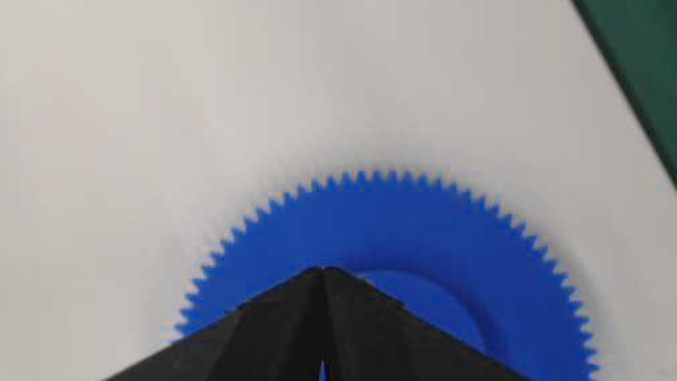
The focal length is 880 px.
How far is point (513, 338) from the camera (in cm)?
26.8
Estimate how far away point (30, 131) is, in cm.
30.1
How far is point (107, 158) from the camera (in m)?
0.30
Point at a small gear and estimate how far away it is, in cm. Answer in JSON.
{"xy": [467, 251], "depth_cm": 27.4}
